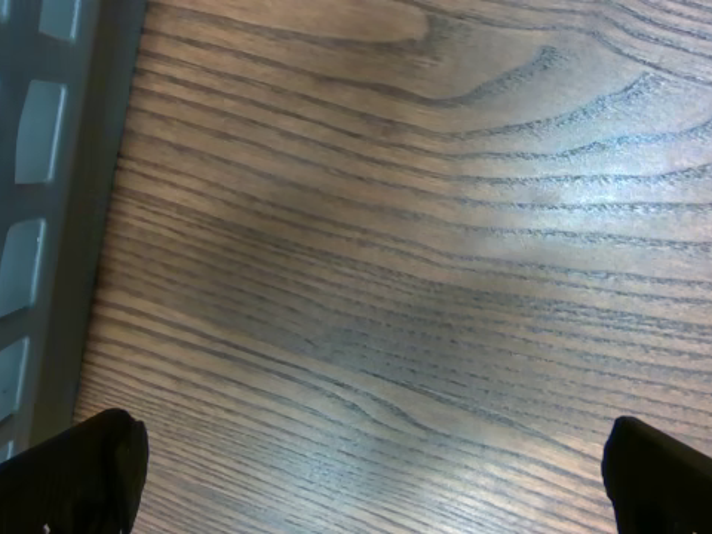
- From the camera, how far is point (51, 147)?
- I'd say 0.126 m.
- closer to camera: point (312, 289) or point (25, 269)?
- Closer: point (25, 269)
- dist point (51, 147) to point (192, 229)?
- Approximately 0.057 m.
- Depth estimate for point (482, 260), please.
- The depth is 0.160 m.
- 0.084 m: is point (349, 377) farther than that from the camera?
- yes
